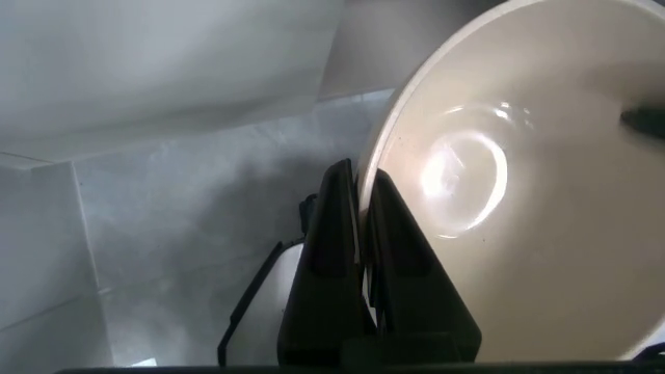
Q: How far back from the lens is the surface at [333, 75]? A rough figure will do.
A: Roughly 21 inches from the viewpoint.
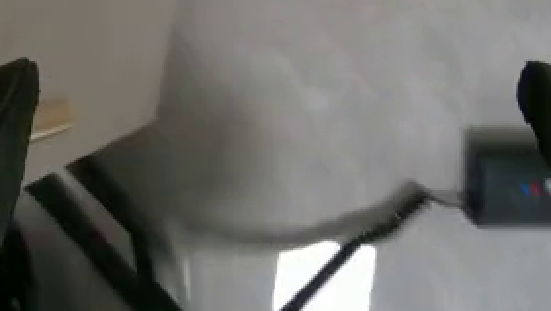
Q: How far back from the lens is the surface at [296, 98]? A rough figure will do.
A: Roughly 30 inches from the viewpoint.
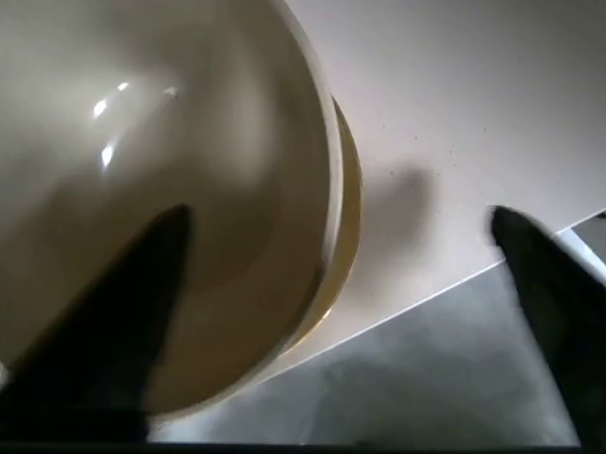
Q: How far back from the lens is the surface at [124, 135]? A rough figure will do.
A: Roughly 7 inches from the viewpoint.
